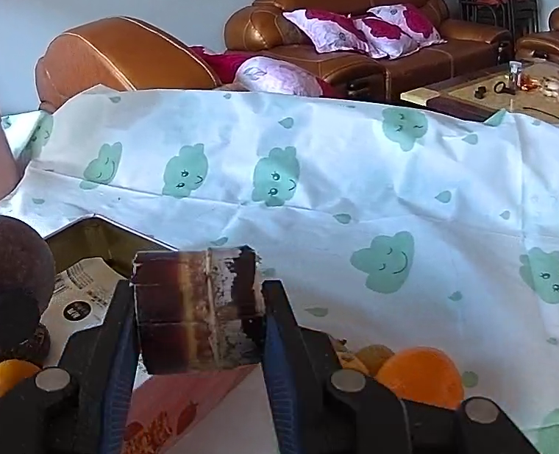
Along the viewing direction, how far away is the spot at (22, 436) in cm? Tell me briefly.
The spot at (22, 436) sits about 6 cm away.
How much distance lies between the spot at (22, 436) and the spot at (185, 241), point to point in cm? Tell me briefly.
I'd say 29 cm.
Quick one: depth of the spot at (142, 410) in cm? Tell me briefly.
The depth is 17 cm.
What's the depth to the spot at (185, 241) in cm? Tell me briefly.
Looks like 35 cm.
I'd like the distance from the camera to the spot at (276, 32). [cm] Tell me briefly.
247 cm from the camera.
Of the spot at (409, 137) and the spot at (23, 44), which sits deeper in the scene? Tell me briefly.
The spot at (23, 44).
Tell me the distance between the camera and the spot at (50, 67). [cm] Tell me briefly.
About 159 cm.
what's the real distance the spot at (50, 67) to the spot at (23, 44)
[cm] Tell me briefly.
Around 64 cm.
